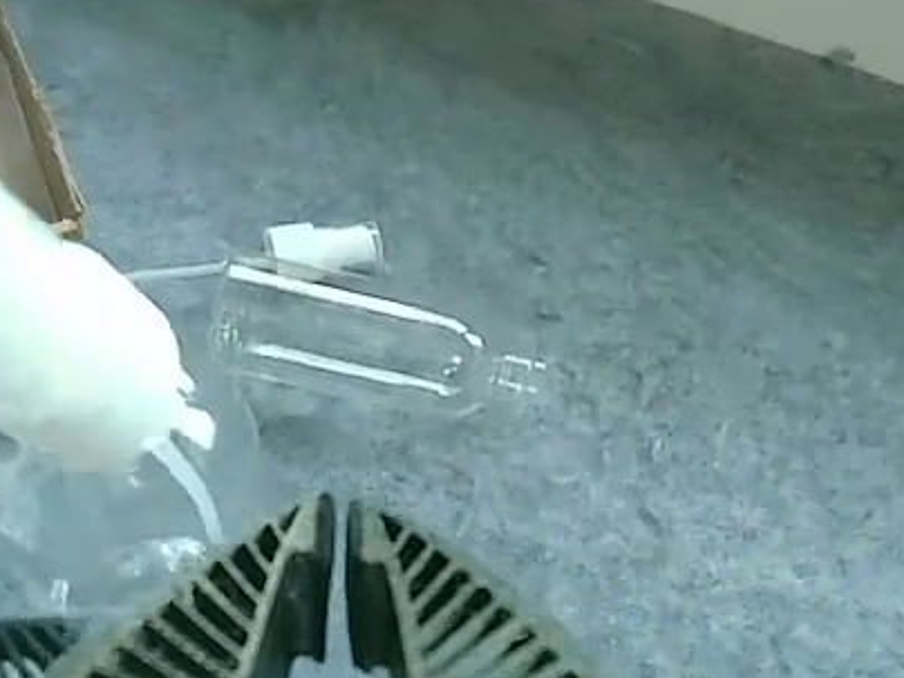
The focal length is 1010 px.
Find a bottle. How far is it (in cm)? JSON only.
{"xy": [312, 330], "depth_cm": 36.5}
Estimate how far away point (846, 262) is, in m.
0.406
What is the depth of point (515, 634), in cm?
10.0
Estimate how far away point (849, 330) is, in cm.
38.6
